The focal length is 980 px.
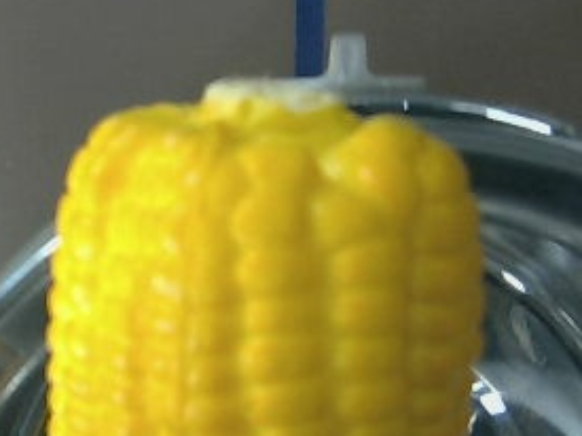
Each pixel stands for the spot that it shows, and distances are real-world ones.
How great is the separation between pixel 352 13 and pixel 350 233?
26.0 cm

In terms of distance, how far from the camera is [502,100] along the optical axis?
0.359 metres

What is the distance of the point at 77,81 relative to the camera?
33.4 cm

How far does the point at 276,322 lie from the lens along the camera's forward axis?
96mm

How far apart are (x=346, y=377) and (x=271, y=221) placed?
18mm

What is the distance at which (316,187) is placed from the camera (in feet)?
0.327

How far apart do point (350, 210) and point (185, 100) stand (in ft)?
0.814

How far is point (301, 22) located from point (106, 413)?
0.860 ft

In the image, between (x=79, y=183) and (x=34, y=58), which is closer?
(x=79, y=183)

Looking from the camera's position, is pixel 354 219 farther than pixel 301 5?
No

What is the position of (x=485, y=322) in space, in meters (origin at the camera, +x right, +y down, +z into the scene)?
(0.054, 0.029, 0.284)

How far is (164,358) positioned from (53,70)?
0.838 ft

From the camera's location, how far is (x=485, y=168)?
0.723 feet

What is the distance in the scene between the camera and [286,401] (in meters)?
0.097

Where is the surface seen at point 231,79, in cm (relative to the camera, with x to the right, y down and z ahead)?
(-2.1, -4.8, 34.2)

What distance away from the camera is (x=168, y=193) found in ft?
0.318

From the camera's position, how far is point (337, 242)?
0.098 m

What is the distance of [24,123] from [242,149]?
0.249 m

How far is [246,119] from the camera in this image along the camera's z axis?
106mm

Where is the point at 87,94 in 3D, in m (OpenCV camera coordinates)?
(-0.070, -0.043, 0.335)

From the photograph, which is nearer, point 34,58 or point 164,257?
point 164,257
